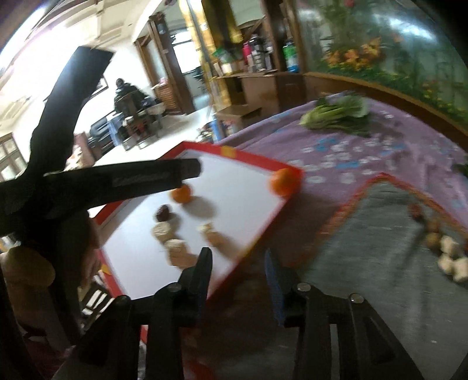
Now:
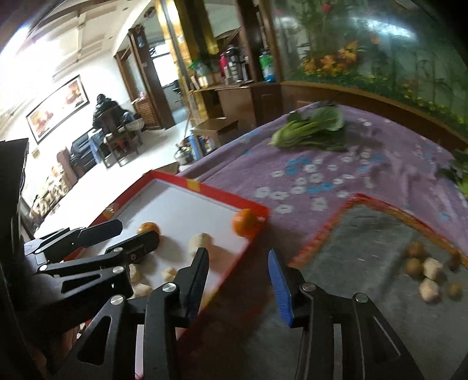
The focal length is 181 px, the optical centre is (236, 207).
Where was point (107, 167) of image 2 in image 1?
[126, 149]
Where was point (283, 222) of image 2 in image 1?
[316, 189]
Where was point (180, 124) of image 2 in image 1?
[201, 111]
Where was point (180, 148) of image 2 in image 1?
[202, 133]
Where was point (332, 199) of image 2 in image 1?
[359, 175]
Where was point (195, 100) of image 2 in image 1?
[218, 86]
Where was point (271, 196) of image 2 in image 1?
[304, 168]
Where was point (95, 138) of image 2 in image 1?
[115, 121]
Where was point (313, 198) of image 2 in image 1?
[342, 173]
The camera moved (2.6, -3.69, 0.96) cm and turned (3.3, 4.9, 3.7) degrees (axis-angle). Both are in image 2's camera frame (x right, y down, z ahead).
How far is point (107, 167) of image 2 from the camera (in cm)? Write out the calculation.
In image 1: (126, 149)
Lens distortion: too large to triangulate
Estimated depth: about 268.9 cm
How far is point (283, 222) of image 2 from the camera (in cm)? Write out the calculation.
In image 1: (316, 189)
Lens distortion: too large to triangulate
Estimated depth: about 23.5 cm
